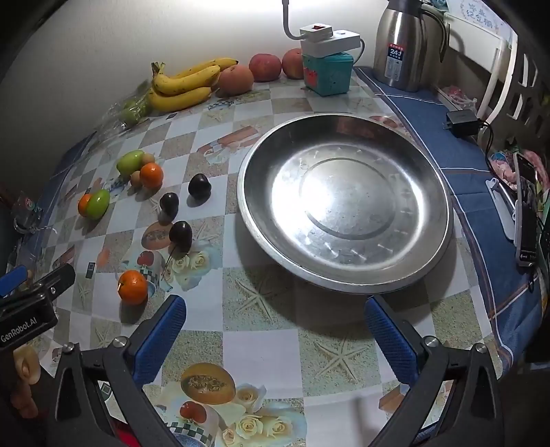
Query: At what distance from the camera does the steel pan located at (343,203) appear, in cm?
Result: 22.2 centimetres.
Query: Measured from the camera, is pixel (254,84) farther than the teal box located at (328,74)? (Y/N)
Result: Y.
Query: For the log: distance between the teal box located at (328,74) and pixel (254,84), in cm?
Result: 18.0 centimetres.
